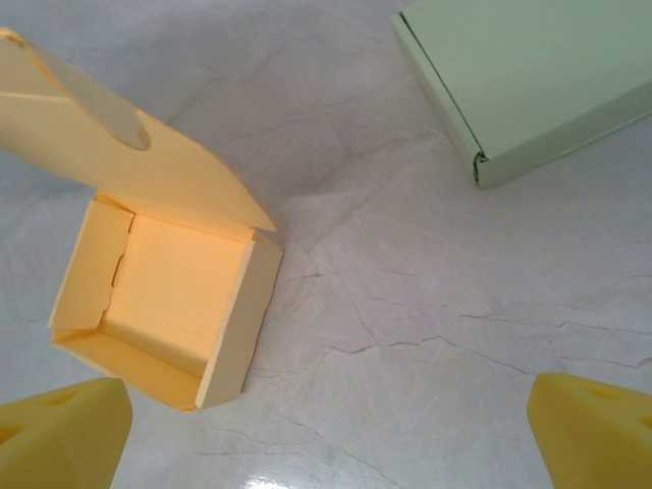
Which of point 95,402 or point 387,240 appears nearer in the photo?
point 95,402

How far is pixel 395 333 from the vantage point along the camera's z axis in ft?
0.757

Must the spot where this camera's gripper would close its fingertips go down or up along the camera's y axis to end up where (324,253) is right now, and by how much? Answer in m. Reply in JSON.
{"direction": "up", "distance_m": 0.030}

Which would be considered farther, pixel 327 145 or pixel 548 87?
pixel 327 145

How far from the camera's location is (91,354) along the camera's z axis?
0.279 m

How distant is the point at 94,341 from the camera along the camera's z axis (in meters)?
0.296

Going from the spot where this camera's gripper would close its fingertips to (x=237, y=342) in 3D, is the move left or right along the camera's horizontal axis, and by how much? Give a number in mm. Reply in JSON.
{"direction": "left", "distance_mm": 52}

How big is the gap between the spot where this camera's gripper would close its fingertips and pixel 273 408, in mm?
176

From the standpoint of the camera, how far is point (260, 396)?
0.257 m

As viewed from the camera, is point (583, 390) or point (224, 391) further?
point (224, 391)

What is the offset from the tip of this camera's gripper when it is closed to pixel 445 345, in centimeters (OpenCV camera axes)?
(6.7, 2.0, 12.6)

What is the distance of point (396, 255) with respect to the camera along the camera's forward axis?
239 millimetres

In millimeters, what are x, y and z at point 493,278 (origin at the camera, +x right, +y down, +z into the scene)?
(93, 18, 215)

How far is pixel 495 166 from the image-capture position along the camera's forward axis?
0.649 ft

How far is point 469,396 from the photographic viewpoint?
210 mm

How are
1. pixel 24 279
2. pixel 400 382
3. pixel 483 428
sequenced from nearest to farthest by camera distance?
pixel 483 428
pixel 400 382
pixel 24 279

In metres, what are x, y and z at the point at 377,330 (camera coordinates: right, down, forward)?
(0.033, 0.050, 0.235)

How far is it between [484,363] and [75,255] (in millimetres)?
282

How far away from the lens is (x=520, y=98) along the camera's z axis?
7.35 inches

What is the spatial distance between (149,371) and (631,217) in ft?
0.971

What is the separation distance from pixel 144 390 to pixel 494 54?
0.272m

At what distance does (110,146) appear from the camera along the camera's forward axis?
0.169 meters

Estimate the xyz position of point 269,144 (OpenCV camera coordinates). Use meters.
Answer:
(-0.037, -0.074, 0.290)

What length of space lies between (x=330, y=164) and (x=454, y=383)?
0.153 m

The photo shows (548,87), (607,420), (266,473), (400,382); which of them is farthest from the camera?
(266,473)

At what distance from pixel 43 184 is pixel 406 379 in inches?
15.12

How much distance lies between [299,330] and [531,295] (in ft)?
0.443
